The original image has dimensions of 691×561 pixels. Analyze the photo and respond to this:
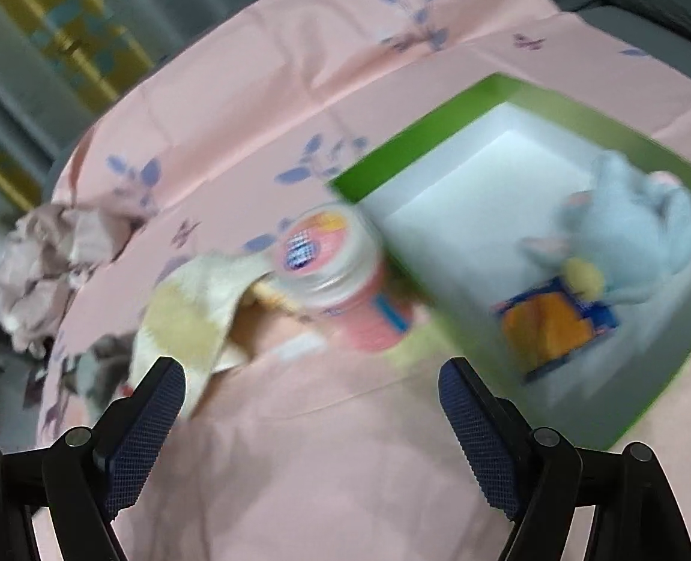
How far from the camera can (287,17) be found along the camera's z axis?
0.485m

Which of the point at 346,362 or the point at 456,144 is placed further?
the point at 456,144

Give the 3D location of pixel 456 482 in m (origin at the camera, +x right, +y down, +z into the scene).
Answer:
(0.070, 0.124, 0.197)

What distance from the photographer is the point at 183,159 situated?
1.890 ft

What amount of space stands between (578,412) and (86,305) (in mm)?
689

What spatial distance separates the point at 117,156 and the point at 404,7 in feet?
1.836

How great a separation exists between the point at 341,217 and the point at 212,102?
460 mm

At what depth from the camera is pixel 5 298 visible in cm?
48.9

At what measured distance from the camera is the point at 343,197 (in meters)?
0.300

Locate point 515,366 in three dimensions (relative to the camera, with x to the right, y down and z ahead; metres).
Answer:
(0.102, 0.052, 0.200)

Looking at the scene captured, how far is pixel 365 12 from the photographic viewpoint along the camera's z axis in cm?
47.4

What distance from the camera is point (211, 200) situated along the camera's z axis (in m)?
0.528

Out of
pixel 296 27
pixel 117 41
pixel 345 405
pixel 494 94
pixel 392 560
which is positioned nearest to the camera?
pixel 392 560

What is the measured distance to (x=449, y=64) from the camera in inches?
18.00

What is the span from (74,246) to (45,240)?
0.061 meters

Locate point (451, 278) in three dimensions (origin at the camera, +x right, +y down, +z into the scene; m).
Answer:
(0.082, -0.001, 0.280)

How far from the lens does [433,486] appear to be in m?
0.202

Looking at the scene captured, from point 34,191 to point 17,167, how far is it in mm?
107

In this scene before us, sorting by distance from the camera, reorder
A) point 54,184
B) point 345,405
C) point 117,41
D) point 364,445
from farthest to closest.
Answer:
point 117,41
point 54,184
point 345,405
point 364,445

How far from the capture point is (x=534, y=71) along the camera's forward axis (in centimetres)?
38.1

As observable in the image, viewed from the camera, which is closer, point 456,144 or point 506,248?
point 506,248

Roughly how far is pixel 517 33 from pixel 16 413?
2.365m

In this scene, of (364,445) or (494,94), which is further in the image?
(494,94)
